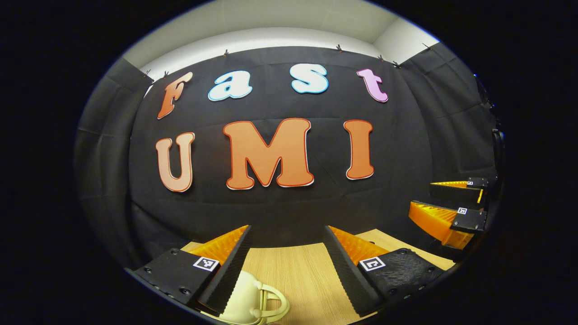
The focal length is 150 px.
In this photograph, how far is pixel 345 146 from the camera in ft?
2.147

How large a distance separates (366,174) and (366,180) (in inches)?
1.45

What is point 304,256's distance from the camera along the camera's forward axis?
580 millimetres

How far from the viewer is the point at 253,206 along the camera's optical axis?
63.3 centimetres

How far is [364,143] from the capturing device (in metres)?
0.657

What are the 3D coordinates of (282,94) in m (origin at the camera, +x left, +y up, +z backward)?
(0.026, 0.398, -0.625)

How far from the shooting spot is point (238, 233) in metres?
0.128

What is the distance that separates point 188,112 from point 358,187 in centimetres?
100.6

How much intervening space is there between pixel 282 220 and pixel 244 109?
0.632 meters

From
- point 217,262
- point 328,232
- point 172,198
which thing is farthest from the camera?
point 172,198

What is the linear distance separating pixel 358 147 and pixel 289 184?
400 millimetres

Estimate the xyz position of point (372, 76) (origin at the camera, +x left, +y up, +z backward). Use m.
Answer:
(-0.579, 0.690, -0.675)

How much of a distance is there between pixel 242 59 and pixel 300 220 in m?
1.100

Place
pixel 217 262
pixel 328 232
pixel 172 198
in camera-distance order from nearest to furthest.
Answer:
1. pixel 217 262
2. pixel 328 232
3. pixel 172 198

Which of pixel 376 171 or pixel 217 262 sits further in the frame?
pixel 376 171

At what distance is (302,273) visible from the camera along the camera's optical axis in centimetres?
44.4

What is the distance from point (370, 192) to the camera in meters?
0.673

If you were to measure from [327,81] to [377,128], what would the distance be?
409mm

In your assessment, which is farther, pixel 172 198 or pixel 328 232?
pixel 172 198

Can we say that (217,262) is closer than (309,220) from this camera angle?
Yes

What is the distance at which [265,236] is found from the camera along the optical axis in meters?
0.653

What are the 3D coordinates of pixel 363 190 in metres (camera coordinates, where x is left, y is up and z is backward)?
(-0.395, -0.147, -0.669)

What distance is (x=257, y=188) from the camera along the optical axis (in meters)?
0.626
